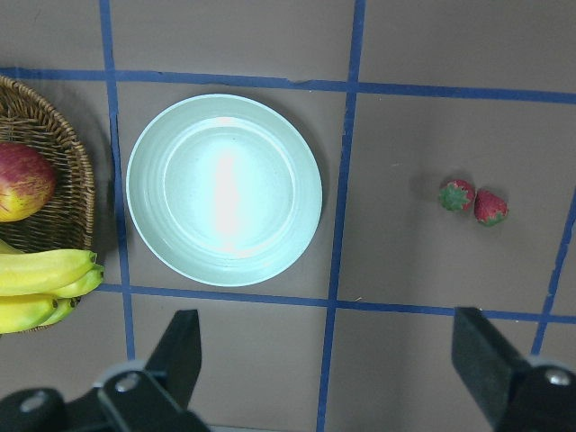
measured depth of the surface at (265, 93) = 41.2 cm
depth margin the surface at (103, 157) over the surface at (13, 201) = 5.8 cm
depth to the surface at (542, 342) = 48.0 cm
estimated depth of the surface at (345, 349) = 49.5 cm
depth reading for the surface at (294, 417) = 52.9 cm
